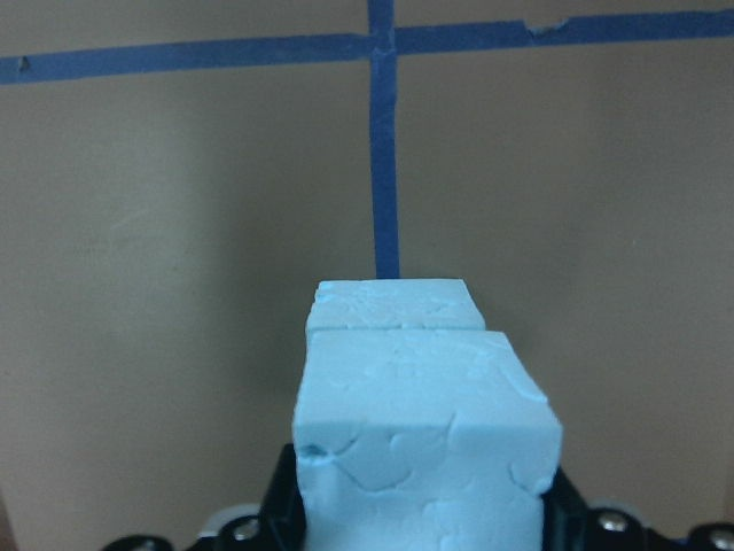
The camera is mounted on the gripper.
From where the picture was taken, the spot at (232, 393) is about 24 centimeters away.
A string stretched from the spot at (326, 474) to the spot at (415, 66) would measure 15 centimeters.
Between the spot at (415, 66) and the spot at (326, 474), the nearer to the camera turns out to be the spot at (326, 474).
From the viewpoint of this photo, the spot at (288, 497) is 12 centimeters away.
